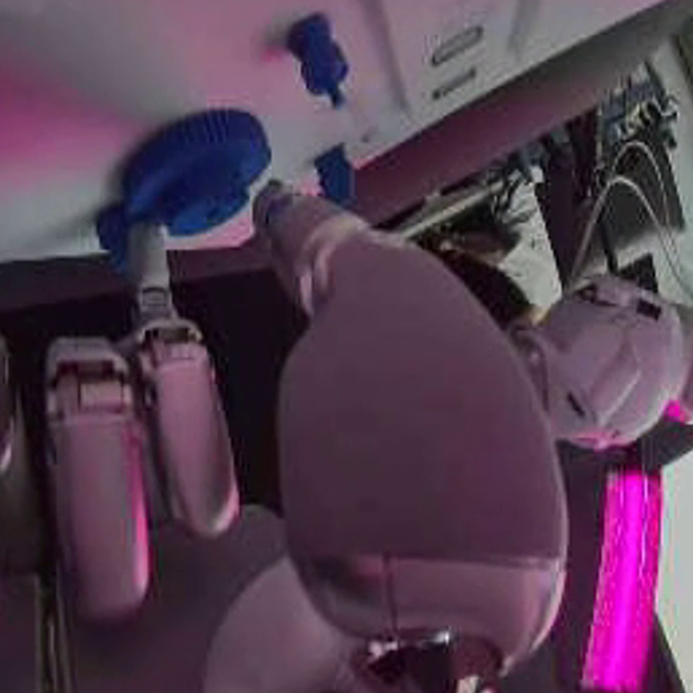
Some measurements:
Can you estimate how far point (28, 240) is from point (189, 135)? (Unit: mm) About 78mm, straight-line.
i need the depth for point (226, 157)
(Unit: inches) Somewhere near 4.4in.
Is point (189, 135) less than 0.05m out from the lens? Nope
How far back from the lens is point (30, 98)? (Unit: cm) It's about 5.2cm away.
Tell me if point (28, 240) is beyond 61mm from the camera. Yep
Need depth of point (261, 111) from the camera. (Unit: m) Close to 0.119m.
